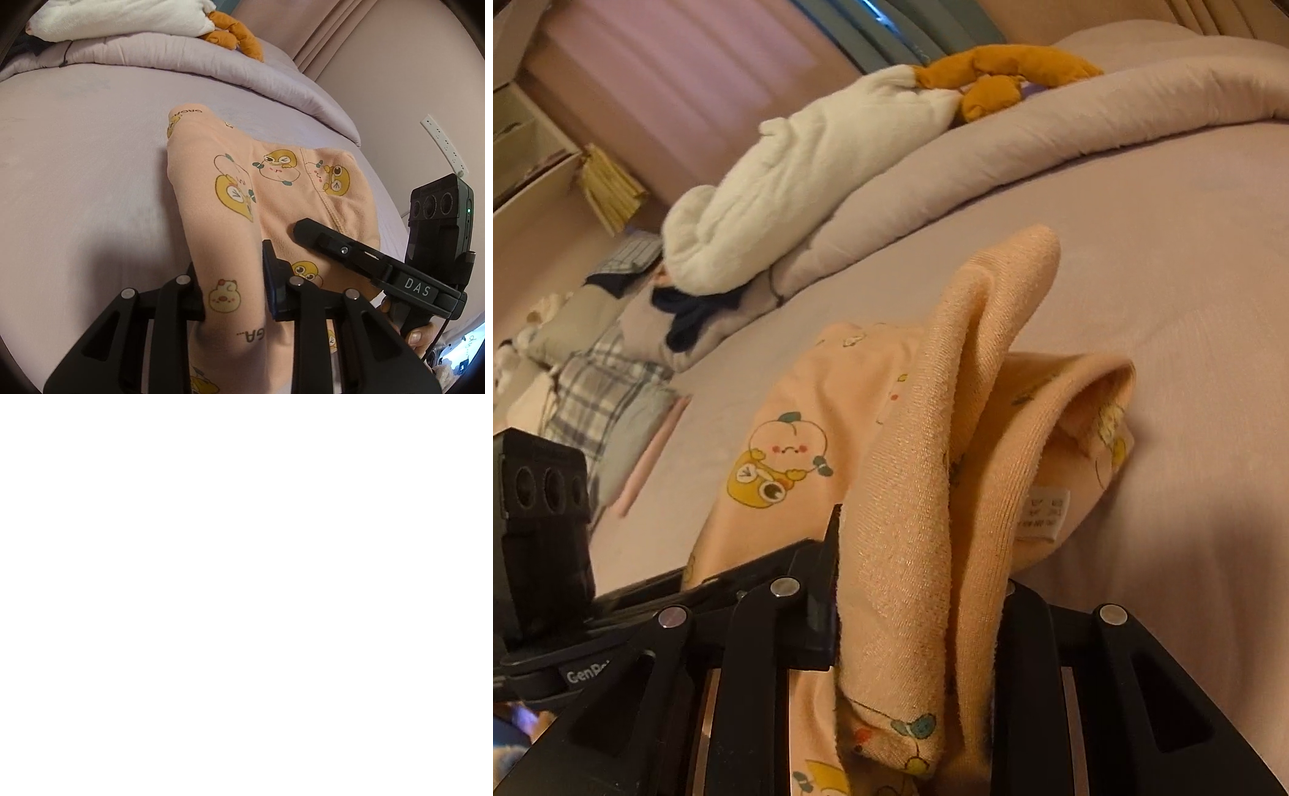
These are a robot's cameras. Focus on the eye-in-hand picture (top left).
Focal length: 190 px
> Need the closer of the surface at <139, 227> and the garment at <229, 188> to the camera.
It looks like the garment at <229, 188> is nearer.
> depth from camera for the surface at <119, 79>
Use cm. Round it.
Its depth is about 21 cm.
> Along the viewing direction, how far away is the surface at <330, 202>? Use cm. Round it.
15 cm from the camera.
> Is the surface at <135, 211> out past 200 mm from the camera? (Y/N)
N
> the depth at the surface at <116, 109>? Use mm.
It's 177 mm away.
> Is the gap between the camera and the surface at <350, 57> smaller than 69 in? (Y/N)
Y
